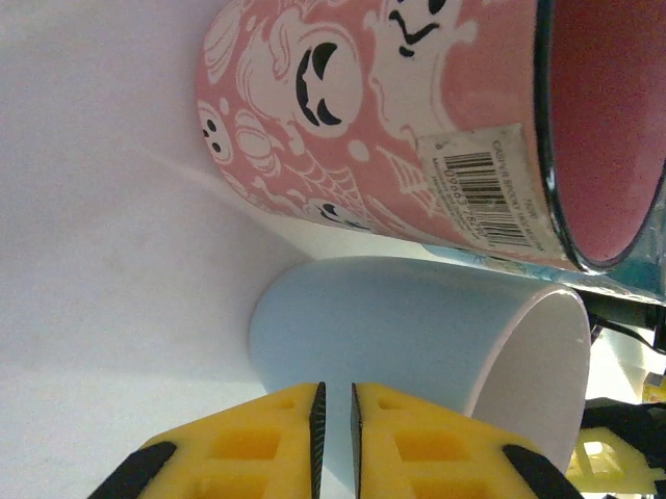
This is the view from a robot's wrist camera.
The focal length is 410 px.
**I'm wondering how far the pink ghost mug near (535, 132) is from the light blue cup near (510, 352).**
Roughly 11.6 centimetres in a straight line.

